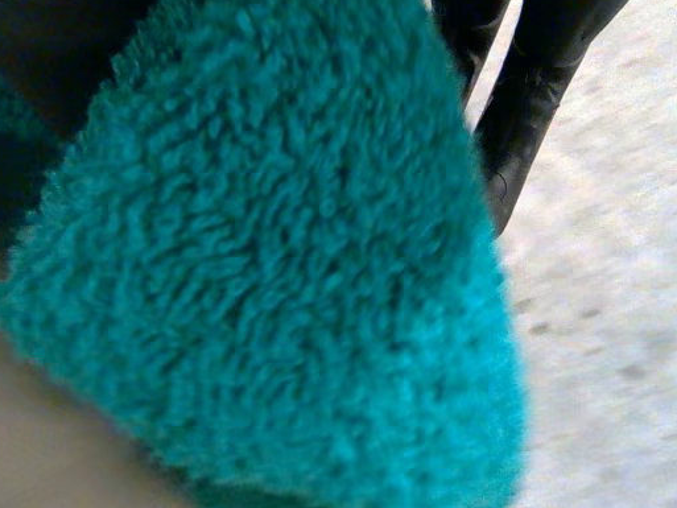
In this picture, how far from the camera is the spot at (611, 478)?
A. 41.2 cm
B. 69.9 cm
A
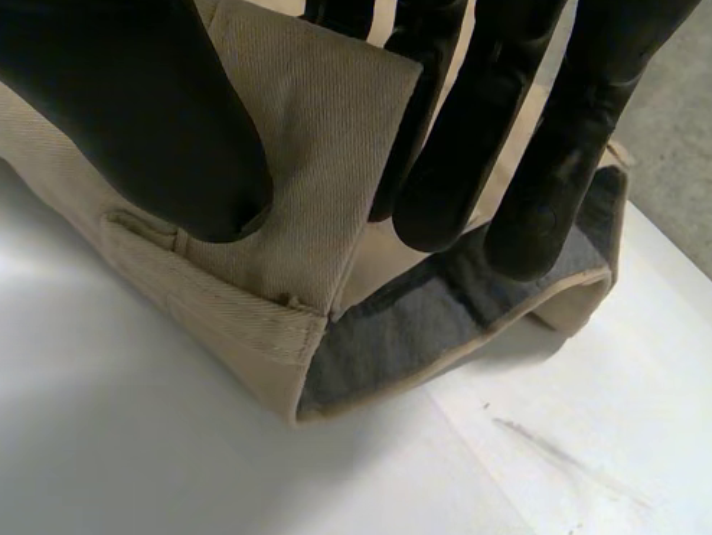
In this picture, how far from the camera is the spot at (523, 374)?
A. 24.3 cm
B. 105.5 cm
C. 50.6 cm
A
